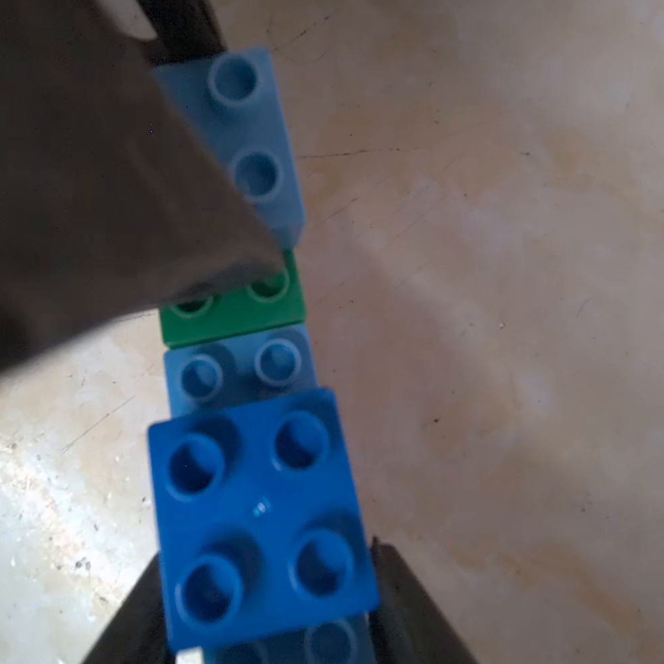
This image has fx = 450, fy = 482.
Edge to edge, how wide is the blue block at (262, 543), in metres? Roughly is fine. About 0.04 m.
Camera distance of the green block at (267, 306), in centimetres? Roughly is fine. About 10 cm.
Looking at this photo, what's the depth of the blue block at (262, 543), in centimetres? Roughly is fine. About 8 cm.
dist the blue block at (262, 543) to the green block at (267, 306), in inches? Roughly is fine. About 2 in.
